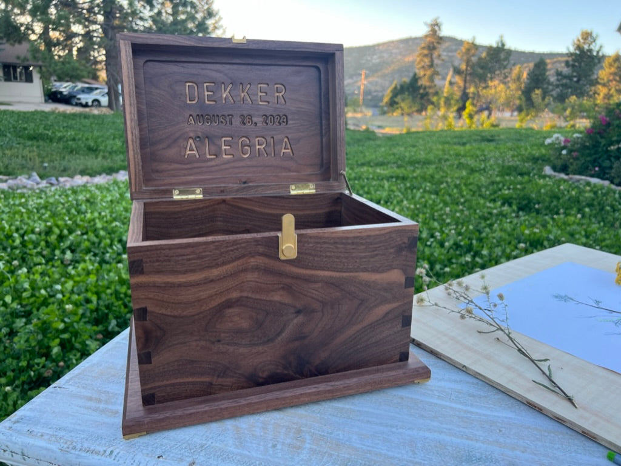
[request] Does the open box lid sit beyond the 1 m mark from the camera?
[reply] No.
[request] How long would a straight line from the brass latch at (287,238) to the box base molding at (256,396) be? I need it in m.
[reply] Estimated: 0.167 m.
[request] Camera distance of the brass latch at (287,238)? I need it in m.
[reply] Roughly 0.602 m.
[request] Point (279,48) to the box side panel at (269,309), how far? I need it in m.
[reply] I'd say 0.376 m.
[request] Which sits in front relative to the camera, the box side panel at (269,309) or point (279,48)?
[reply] It looks like the box side panel at (269,309) is nearer.
